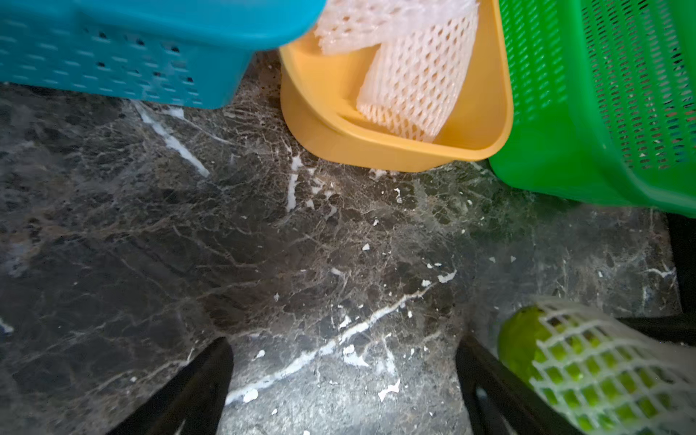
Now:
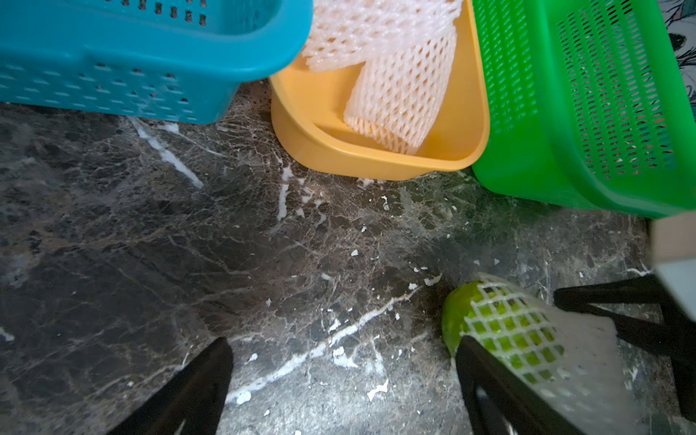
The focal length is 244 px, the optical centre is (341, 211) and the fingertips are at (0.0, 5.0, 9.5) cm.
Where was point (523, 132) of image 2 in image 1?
[548, 121]
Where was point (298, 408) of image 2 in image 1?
[306, 408]
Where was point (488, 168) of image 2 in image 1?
[506, 161]
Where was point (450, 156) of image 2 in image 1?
[470, 145]
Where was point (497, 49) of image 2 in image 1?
[520, 33]
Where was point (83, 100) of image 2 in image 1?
[83, 80]
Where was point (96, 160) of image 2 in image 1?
[98, 145]
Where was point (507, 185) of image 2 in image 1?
[526, 179]
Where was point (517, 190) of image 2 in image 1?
[536, 184]
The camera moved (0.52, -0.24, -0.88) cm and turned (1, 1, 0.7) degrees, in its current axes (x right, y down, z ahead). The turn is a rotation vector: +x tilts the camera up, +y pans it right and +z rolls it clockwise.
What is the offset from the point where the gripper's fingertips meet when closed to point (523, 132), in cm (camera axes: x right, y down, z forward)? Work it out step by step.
Match in image 1: (548, 121)
Lens distortion: small
Corrected for the turn = (548, 121) rotated by (-1, -1, -0.7) degrees = (538, 125)
Shift in x = 538 − 523 = 15 px
Pixels from centre = 538 − 341 = 197 px
Depth = (focal length × move right − pixels from centre × move ahead) / shift = (244 × 0.52 − 197 × (-0.88)) / 15 = (126.88 − (-173.36)) / 15 = 300.24 / 15 = 20.0 cm
Right of the camera ≈ 15.0 cm
Down from the camera ≈ -6.0 cm
From the fingertips = (right, down, depth) − fingertips = (15.0, -6.0, 20.0) − (0.0, 5.0, 9.5) = (15.0, -11.0, 10.5) cm
Is that point where the fingertips would close? no
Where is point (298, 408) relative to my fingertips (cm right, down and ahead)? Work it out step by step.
Match in image 1: (306, 408)
Lens distortion: small
Corrected for the turn = (306, 408) rotated by (-1, -1, -0.7) degrees = (304, 416)
Shift in y = 416 − 408 = 8 px, too small to triangulate
Estimated depth ≈ 15.7 cm
Right of the camera ≈ -2.8 cm
Down from the camera ≈ 11.9 cm
From the fingertips = (right, down, depth) − fingertips = (-2.8, 11.9, 15.7) − (0.0, 5.0, 9.5) = (-2.8, 6.9, 6.2) cm
Is that point where the fingertips would close? no
